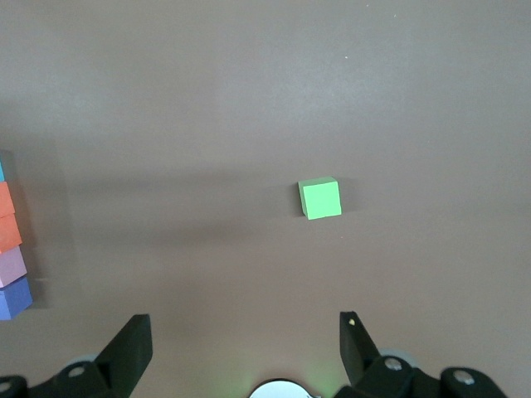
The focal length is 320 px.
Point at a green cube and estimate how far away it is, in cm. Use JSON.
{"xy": [319, 192], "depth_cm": 54.5}
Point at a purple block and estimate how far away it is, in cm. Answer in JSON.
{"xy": [12, 261], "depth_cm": 59.9}
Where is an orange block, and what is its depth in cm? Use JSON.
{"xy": [10, 235], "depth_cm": 59.4}
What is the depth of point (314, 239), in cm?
62.4
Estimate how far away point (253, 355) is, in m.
0.683
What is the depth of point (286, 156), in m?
0.587
